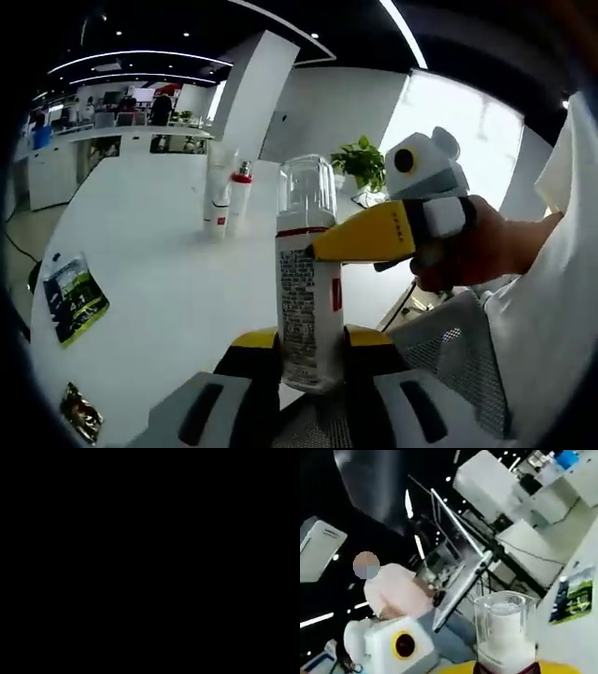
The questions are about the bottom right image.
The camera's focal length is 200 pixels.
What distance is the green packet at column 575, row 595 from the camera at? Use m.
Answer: 0.36
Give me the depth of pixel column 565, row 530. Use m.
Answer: 2.76
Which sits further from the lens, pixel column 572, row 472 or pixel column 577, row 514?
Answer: pixel column 577, row 514
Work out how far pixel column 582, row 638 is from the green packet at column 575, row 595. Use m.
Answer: 0.13
